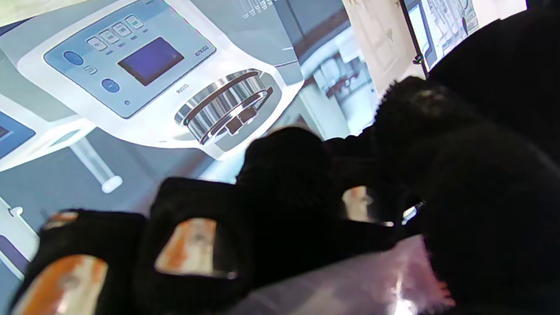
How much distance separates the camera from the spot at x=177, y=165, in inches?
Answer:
26.8 in
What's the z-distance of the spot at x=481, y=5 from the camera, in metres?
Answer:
3.030 m
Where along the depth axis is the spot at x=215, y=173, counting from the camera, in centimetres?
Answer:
75.3 cm
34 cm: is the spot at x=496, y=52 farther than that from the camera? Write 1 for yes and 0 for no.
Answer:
0
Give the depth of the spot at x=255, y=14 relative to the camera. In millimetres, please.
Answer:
958 mm
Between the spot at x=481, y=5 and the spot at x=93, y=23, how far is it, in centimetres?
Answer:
329.5 cm
